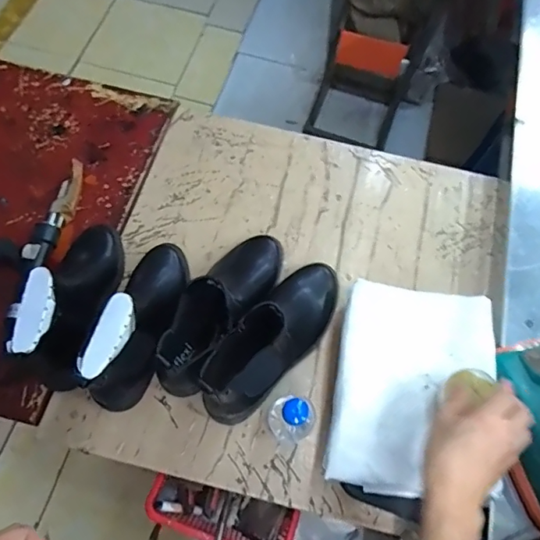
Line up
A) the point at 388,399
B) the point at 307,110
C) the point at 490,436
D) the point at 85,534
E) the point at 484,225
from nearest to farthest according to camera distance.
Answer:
the point at 490,436 < the point at 388,399 < the point at 484,225 < the point at 85,534 < the point at 307,110

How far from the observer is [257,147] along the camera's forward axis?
877 mm

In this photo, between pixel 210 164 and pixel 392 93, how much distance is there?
4.365ft

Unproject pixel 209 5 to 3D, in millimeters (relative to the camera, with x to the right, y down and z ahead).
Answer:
(-286, -1249, 2274)

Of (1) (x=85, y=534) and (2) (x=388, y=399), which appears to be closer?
(2) (x=388, y=399)

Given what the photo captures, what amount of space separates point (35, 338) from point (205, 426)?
25.1cm

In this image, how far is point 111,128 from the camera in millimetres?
867

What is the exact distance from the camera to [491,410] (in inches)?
17.40

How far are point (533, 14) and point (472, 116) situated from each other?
103.9cm

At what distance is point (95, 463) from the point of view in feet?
4.24

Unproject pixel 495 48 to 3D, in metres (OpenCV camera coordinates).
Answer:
(1.021, -1.000, 2.173)

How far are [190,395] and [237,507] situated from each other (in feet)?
0.65

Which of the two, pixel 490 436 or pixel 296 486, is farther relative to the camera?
pixel 296 486

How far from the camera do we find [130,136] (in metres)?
0.86

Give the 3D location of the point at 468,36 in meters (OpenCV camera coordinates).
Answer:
(0.891, -1.049, 2.158)

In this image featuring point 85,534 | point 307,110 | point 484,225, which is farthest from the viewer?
point 307,110

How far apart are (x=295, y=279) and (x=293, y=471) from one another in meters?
0.26

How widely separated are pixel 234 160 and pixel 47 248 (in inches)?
13.46

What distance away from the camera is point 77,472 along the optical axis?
4.209 ft

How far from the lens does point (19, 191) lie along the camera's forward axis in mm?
799

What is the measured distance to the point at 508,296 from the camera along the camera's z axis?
71.0cm

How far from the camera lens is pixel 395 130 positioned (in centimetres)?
191.9
